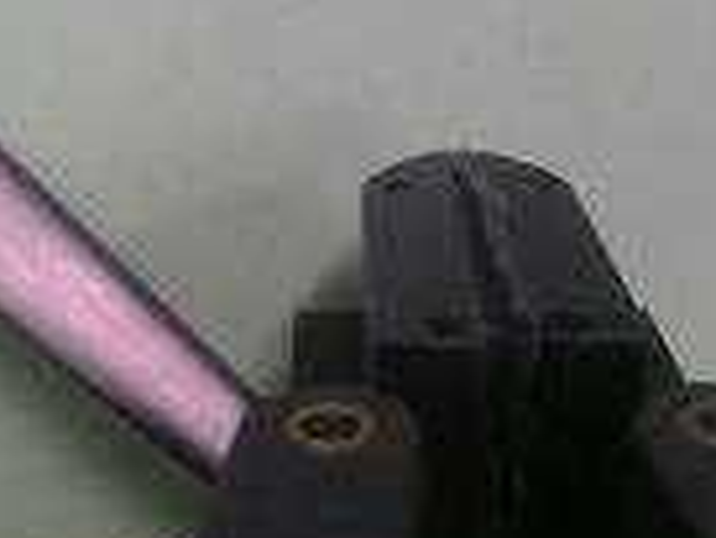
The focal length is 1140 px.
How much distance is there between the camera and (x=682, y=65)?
0.442ft

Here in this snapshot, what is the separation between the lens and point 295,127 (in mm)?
111

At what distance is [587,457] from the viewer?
78mm

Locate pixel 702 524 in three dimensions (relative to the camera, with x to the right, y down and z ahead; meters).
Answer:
(0.019, 0.014, 0.064)

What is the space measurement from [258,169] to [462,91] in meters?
0.026

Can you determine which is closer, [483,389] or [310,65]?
[483,389]

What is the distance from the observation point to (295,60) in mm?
113

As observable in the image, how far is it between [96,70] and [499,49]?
45mm

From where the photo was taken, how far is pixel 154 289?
101 mm

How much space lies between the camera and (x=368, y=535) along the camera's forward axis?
0.205 ft

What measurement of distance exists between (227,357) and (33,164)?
0.079 ft

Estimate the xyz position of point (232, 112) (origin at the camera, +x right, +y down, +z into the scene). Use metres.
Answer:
(-0.012, -0.015, 0.109)

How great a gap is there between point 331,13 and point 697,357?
0.054 metres

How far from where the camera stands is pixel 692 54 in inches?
5.34

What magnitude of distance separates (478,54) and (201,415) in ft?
0.172

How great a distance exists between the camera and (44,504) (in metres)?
0.093

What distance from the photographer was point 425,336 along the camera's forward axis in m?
0.076

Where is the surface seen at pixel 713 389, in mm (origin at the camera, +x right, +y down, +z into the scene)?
(24, 8, 77)

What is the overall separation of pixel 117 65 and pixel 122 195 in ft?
0.042
